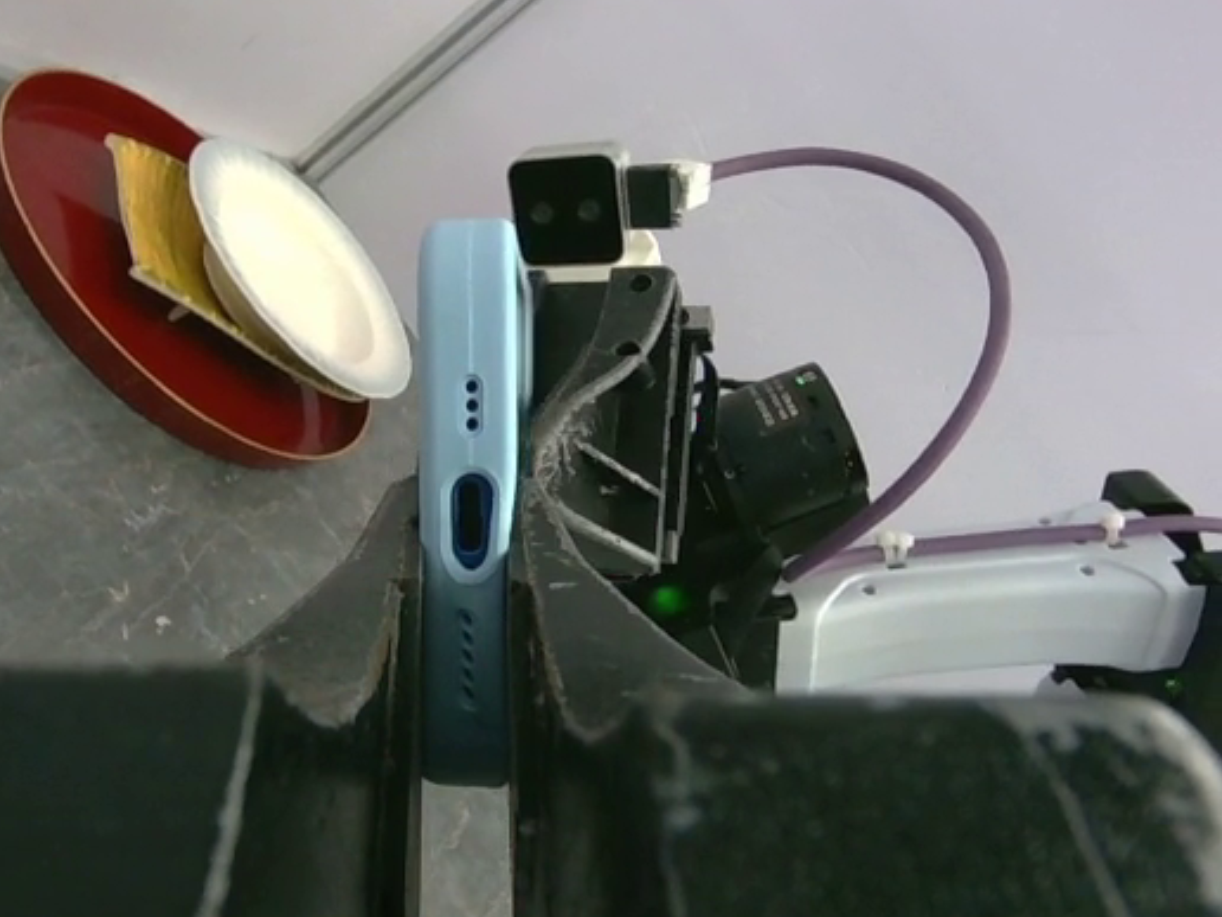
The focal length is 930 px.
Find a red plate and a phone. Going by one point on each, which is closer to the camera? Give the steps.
Red plate: pixel (50, 181), depth ≈ 53.4 cm
Phone: pixel (472, 276), depth ≈ 12.0 cm
Compare the depths: 12.0 < 53.4
Answer: phone
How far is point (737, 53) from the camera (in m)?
0.843
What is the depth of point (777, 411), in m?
0.359
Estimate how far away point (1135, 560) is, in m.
0.390
